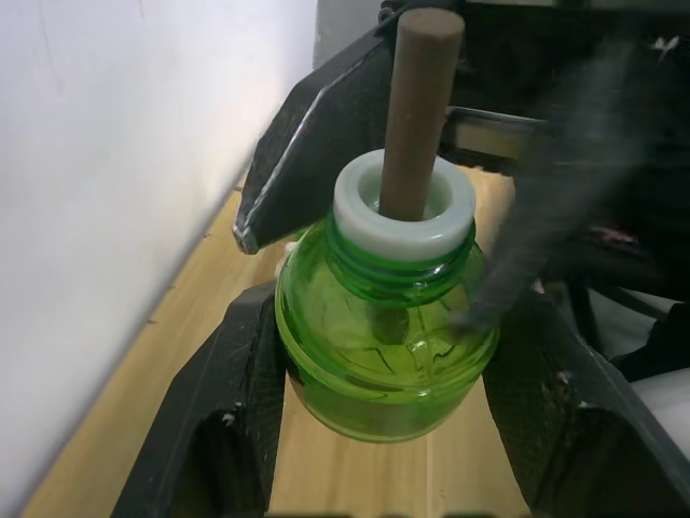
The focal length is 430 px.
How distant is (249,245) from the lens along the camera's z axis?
0.075m

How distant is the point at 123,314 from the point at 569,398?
0.269m

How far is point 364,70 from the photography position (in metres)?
0.086

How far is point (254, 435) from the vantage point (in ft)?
0.202

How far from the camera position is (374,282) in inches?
2.51

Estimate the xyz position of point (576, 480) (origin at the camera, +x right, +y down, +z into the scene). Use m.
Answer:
(0.034, 0.033, 0.061)

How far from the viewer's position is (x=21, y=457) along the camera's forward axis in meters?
0.202

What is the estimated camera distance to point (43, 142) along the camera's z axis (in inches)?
7.13

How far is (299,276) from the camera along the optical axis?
0.237ft

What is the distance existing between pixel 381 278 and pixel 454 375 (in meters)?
0.021

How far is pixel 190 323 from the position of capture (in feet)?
0.972

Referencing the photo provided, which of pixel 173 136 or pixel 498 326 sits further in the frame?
pixel 173 136

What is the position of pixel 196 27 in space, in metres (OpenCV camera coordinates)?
(-0.102, -0.157, 0.293)

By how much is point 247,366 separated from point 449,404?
35 mm

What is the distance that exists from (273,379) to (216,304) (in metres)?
0.254

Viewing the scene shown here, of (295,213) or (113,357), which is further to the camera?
(113,357)

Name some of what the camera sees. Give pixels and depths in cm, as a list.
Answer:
- green bottle (384, 355): 6.7 cm

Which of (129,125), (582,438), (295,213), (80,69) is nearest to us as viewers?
(582,438)
